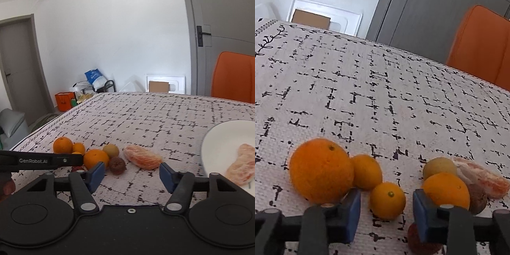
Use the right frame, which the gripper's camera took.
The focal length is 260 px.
width of the small orange at column 388, row 200 in scene ... 2.3 cm
camera range to the small orange at column 388, row 200 ... 15.5 cm
